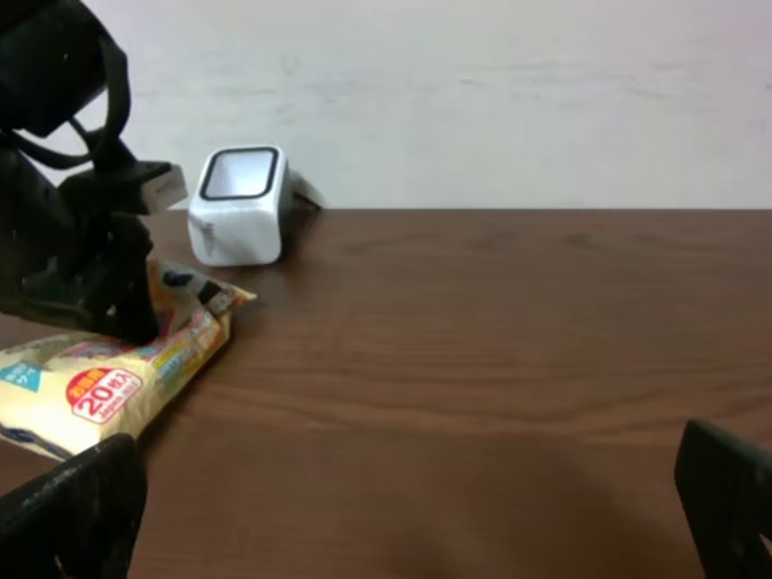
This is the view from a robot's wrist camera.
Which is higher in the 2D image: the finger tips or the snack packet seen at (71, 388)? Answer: the snack packet seen at (71, 388)
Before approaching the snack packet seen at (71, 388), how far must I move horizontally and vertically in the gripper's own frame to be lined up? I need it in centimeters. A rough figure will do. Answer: left: 19; down: 11
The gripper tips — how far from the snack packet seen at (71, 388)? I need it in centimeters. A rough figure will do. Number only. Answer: 29
